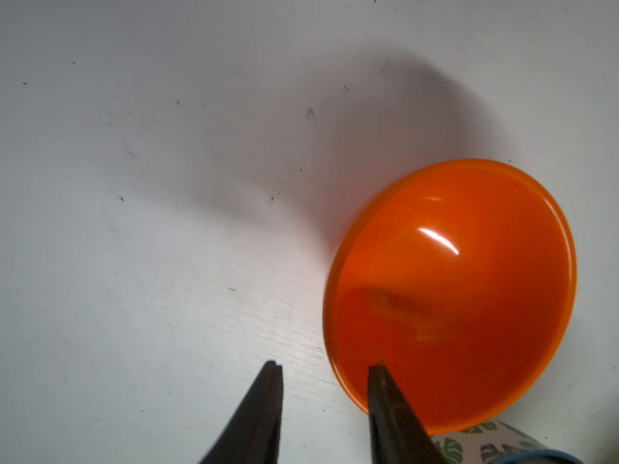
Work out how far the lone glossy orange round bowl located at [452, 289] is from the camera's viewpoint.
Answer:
14.3 centimeters
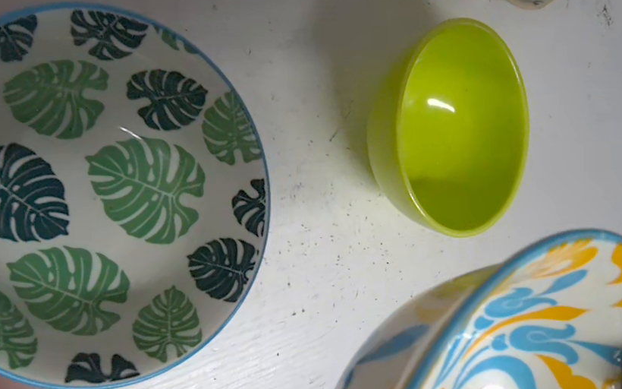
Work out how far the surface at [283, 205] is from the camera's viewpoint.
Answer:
29.3 centimeters
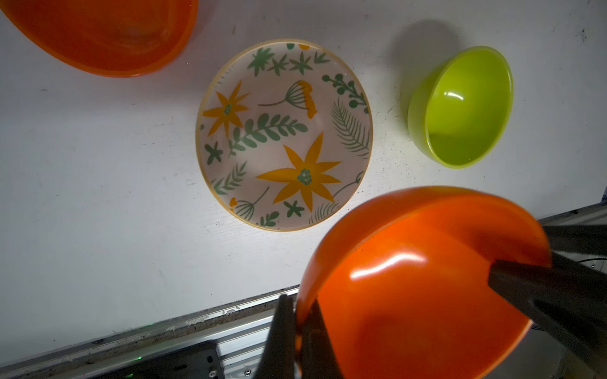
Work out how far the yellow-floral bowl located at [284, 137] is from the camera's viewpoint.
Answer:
18.7 centimeters
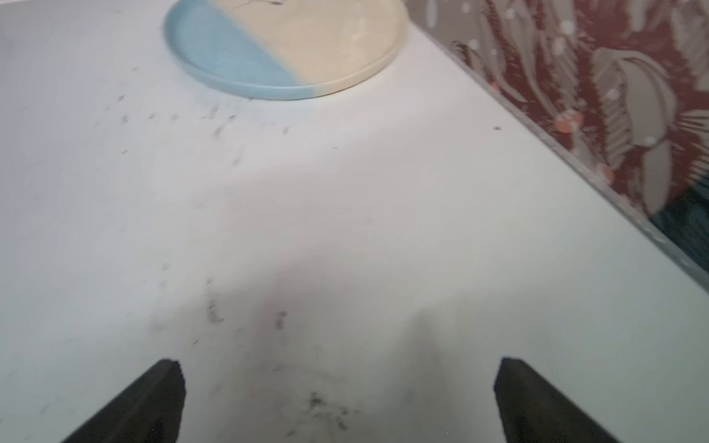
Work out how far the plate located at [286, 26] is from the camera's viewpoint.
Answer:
27.9 centimeters
